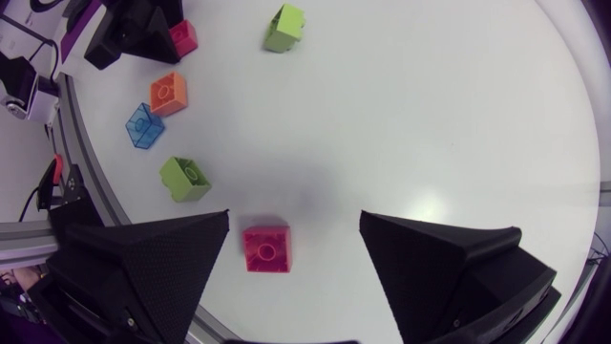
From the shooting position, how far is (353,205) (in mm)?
161

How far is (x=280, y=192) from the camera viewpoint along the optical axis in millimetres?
168

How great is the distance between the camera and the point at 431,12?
16.8 cm

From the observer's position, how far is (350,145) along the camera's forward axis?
6.52 inches

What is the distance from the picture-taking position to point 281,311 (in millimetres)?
158

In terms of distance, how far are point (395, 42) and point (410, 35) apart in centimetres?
2.2

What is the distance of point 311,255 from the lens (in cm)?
16.1

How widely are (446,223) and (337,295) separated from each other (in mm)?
113

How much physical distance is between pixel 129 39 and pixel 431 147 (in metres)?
0.256

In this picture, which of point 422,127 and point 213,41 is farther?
point 213,41

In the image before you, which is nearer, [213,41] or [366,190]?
[366,190]

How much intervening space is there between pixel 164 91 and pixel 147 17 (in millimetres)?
81

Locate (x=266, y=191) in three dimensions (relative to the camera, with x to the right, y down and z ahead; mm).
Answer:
(-24, 24, 169)

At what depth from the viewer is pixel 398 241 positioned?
0.070 metres

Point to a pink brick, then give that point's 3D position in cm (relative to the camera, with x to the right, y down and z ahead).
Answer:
(265,249), at (-2.3, 6.5, 14.9)

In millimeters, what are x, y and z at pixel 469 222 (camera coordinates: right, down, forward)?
(159, 56, 148)

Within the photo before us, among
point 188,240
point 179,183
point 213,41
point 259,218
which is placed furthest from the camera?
point 213,41

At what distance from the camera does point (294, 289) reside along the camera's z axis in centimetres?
16.0
